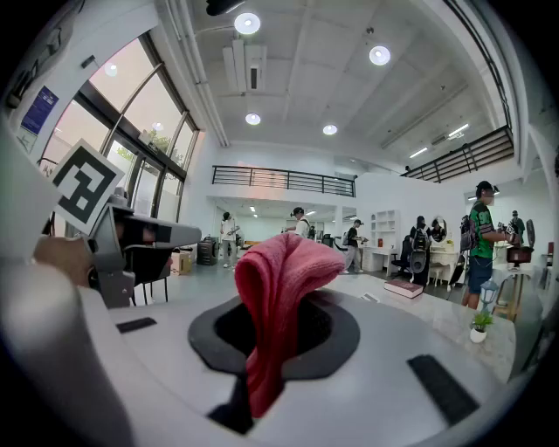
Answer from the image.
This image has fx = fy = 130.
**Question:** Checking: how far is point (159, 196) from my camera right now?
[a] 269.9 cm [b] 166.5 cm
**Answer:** a

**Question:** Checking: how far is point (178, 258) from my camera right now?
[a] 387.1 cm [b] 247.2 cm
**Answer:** b

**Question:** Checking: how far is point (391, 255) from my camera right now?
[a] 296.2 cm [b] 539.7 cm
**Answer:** a

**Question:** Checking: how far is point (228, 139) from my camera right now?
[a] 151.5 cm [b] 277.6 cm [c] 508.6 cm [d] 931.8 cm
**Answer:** c

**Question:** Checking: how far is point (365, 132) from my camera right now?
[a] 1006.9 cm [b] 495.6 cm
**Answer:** b

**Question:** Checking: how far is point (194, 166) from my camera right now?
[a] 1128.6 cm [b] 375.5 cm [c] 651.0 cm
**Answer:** b

